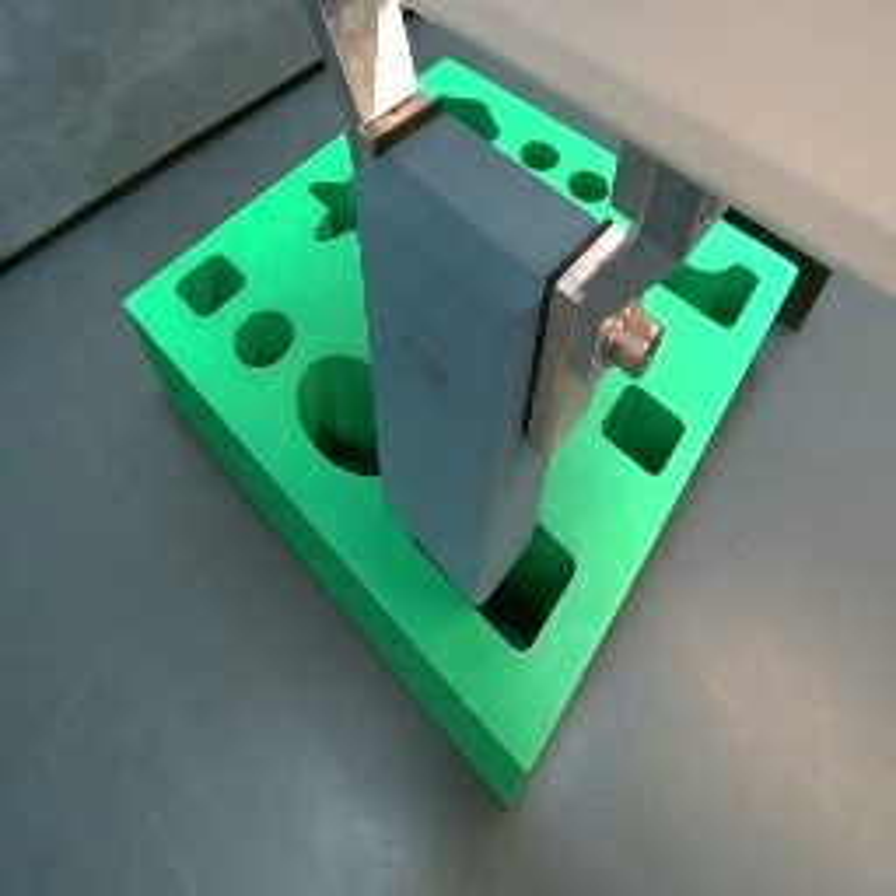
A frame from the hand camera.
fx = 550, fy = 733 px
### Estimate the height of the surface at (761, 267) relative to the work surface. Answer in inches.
It's 1.9 inches up.

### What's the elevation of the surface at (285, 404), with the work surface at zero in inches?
It's 1.9 inches up.

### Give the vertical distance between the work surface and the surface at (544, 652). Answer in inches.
Its height is 1.9 inches.

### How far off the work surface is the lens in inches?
The camera is at 8.8 inches.

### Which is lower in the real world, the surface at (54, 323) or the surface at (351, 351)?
The surface at (54, 323) is lower.

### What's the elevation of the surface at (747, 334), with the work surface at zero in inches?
Its height is 1.9 inches.

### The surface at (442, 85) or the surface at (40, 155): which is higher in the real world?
It's the surface at (442, 85).

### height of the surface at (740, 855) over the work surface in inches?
It's 0.0 inches up.

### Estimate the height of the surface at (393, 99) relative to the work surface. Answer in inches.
Its height is 6.0 inches.

